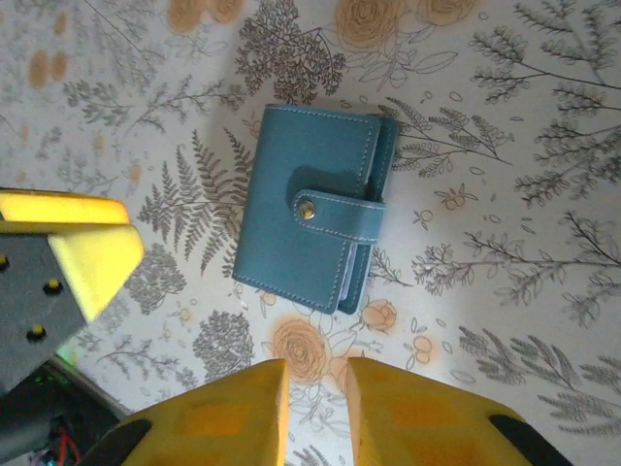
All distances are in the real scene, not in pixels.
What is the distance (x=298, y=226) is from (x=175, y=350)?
154 mm

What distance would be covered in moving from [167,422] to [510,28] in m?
0.196

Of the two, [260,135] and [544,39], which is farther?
[260,135]

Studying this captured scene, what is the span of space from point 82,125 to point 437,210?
0.323 metres

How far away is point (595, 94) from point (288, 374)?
0.208 m

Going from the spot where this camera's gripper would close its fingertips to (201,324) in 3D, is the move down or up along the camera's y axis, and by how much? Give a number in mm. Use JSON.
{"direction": "down", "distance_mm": 30}

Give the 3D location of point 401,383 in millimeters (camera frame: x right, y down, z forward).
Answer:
(17, 30, 75)

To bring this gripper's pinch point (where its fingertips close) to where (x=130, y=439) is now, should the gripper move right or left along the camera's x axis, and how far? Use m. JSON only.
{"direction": "left", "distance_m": 0.030}

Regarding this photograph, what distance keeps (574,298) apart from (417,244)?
6.9 centimetres

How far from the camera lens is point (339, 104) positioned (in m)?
0.210

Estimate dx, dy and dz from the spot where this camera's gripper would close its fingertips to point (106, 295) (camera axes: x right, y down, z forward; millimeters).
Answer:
(-81, -11, 52)

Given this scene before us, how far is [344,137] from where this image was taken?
7.58 inches

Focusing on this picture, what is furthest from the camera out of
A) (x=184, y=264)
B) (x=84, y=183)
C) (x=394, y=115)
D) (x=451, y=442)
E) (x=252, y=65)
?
(x=84, y=183)

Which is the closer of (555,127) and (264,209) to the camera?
(555,127)

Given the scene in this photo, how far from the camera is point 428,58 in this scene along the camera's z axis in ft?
0.607

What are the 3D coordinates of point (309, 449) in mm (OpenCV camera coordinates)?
(-3, 129, 224)

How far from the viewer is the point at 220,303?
10.14 inches

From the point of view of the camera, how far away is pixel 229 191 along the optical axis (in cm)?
25.2

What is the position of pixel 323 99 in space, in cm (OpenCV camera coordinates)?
(0.6, -7.6, 21.5)

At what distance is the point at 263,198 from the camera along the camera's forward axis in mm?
214

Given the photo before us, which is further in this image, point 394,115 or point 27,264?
point 394,115

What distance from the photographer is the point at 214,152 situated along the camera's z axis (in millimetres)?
258

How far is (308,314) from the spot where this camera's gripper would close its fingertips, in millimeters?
130

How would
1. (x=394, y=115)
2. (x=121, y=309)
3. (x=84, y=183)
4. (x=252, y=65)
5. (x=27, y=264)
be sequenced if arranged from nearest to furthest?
(x=27, y=264)
(x=394, y=115)
(x=252, y=65)
(x=121, y=309)
(x=84, y=183)

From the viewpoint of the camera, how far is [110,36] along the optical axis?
31.7 centimetres

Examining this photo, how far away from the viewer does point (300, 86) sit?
22.3cm

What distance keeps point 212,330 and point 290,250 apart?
0.099 metres
